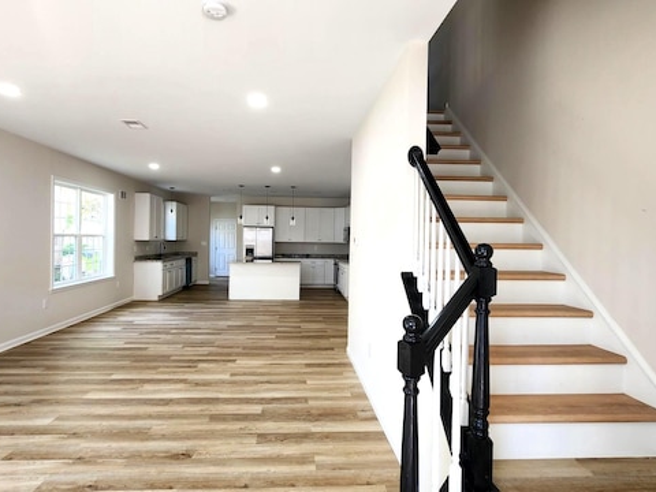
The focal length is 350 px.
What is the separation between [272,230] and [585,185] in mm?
7546

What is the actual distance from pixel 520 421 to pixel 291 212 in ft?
26.9

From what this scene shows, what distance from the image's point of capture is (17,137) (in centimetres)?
393

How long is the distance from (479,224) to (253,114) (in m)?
2.24

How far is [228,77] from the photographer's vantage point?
99.5 inches

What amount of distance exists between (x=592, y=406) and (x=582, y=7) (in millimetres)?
2504

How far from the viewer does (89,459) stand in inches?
78.4

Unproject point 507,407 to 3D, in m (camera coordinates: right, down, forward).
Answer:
(0.88, 0.80, 1.77)

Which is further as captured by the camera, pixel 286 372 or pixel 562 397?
pixel 286 372

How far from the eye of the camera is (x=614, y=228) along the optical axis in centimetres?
213

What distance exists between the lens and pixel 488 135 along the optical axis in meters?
3.50

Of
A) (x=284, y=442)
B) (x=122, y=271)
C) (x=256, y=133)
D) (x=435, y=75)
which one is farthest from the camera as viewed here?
(x=122, y=271)

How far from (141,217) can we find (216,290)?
2.60 meters

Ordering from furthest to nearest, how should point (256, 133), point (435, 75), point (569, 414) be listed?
1. point (435, 75)
2. point (256, 133)
3. point (569, 414)

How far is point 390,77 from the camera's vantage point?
2.51 meters

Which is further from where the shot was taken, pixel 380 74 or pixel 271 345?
pixel 271 345

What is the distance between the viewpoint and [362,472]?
200cm

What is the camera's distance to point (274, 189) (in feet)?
27.1

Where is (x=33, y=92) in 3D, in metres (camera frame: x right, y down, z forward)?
(-2.45, -1.27, 2.75)

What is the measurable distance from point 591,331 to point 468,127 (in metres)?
2.51

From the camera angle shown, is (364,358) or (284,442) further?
(364,358)

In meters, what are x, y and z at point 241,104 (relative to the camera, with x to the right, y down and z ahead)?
(-0.78, -1.25, 3.03)

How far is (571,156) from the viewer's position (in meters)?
2.47
